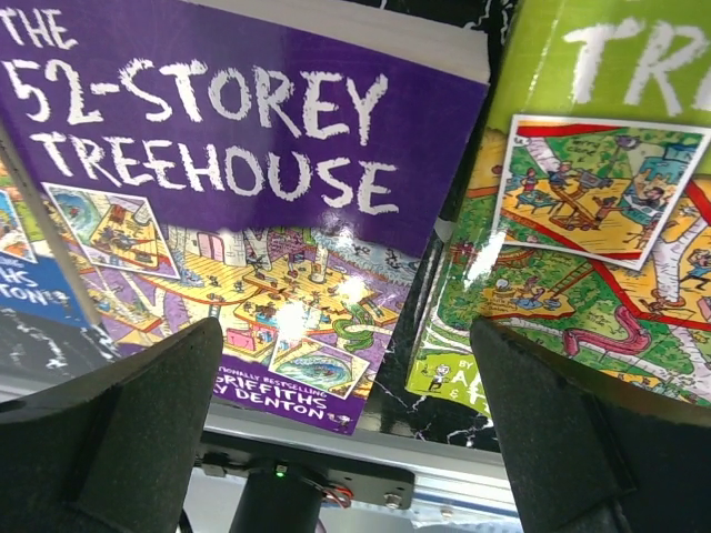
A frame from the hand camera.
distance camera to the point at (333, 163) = 111 mm
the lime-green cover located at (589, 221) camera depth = 105 mm
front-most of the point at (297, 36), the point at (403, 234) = the point at (297, 36)
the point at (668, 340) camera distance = 127 mm
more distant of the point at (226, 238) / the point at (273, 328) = the point at (273, 328)
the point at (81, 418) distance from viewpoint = 71 mm
